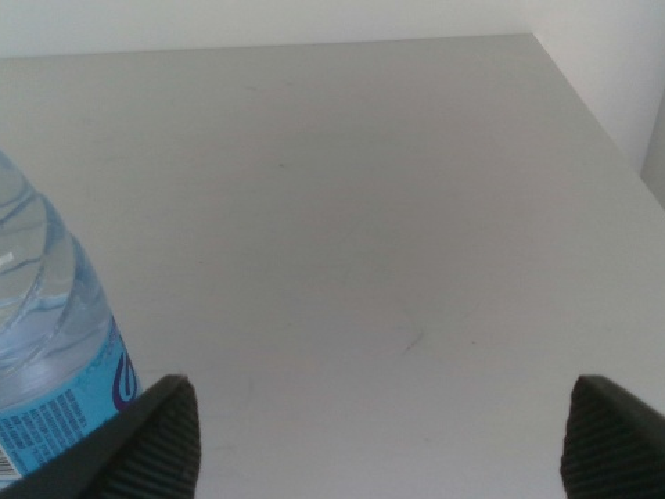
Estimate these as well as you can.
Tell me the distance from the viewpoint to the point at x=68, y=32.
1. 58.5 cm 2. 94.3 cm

1

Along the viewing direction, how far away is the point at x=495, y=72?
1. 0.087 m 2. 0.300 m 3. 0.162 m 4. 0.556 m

4

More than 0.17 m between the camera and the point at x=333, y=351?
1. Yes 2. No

1

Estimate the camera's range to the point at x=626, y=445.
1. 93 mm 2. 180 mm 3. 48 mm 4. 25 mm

1

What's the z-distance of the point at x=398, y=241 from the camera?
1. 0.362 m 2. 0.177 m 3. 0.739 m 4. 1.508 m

1

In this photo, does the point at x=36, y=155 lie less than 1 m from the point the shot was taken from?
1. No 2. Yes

2

